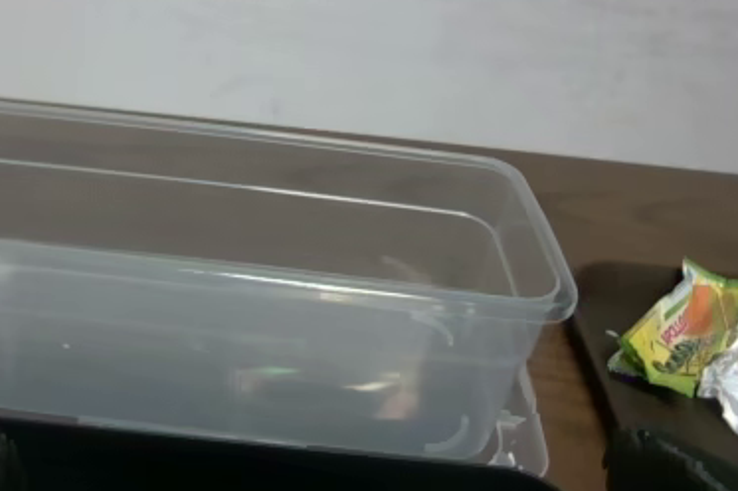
Operator: Moving the black tray at (x=618, y=288) the least distance sideways to touch a side border, which border, left or right, would it touch?
Robot: Right
Operator: Pulling the black tray at (x=618, y=288) toward the side edge of the photo it's farthest from: left or right?
Robot: Left
